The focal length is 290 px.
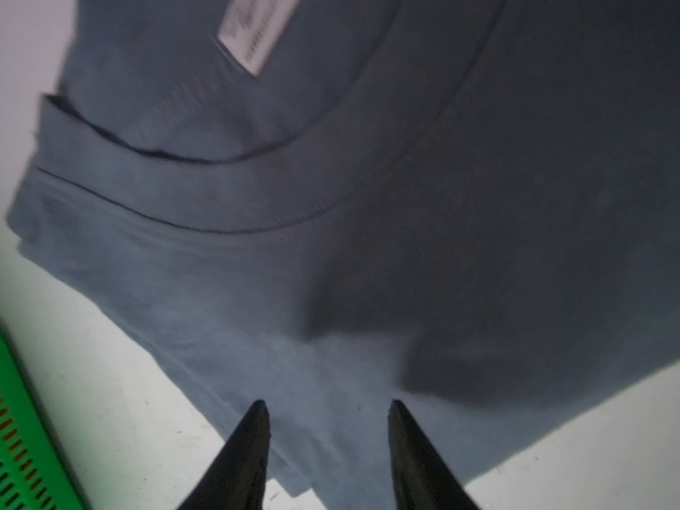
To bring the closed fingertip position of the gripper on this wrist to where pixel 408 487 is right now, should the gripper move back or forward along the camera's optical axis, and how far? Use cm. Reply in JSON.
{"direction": "back", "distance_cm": 1.9}

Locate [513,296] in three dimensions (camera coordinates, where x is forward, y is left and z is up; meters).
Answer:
(0.108, -0.063, -0.014)

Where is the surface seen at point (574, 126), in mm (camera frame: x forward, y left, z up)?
(89, -70, 36)

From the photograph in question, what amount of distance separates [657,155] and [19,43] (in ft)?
0.797

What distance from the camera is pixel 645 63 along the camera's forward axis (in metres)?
0.083

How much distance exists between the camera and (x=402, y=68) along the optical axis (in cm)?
9.3

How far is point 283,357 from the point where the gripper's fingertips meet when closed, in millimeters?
40

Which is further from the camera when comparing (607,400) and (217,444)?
(217,444)

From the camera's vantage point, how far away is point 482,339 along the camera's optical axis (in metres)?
0.114

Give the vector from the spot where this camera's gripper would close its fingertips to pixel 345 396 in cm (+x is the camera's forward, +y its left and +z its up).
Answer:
(3.5, -0.7, -1.0)

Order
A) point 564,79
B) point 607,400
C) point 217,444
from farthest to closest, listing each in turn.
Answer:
point 217,444 > point 607,400 > point 564,79

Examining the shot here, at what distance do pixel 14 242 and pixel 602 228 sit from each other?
0.886 ft

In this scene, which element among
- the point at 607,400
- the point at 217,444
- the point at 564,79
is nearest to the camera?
the point at 564,79

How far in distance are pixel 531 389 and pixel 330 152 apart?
0.114 m

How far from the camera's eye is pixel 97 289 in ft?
0.448

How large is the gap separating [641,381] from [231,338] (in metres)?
0.159

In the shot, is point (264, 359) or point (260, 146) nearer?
point (260, 146)

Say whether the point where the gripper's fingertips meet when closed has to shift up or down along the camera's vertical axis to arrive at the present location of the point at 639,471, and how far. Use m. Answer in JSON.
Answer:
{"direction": "down", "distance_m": 0.028}

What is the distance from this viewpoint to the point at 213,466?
0.067 metres

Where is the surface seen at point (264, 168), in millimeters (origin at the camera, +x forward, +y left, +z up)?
(107, 29, 31)

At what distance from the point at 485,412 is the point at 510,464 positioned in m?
0.028

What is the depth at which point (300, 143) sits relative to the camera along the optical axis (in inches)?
4.08

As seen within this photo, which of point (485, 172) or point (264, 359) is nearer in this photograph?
point (485, 172)

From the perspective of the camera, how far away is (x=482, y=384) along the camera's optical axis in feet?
0.385

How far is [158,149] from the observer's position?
112 millimetres

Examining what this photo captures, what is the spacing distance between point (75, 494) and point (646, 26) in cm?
37.1

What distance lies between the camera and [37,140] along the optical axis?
12.5cm
